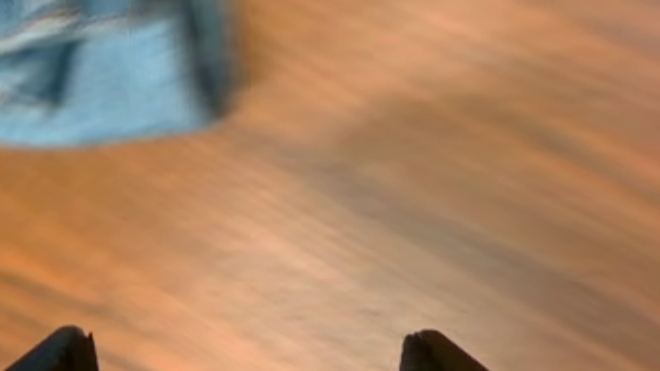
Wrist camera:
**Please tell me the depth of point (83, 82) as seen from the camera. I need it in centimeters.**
The camera is 19.9 cm from point (83, 82).

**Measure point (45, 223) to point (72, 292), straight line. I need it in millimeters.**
They're about 29 mm apart.

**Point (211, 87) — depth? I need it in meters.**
It's about 0.188 m away.

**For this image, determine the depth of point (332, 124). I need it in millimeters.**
181 mm, roughly.

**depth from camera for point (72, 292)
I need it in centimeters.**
I'd estimate 23.1 cm.

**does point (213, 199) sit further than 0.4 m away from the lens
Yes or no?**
no

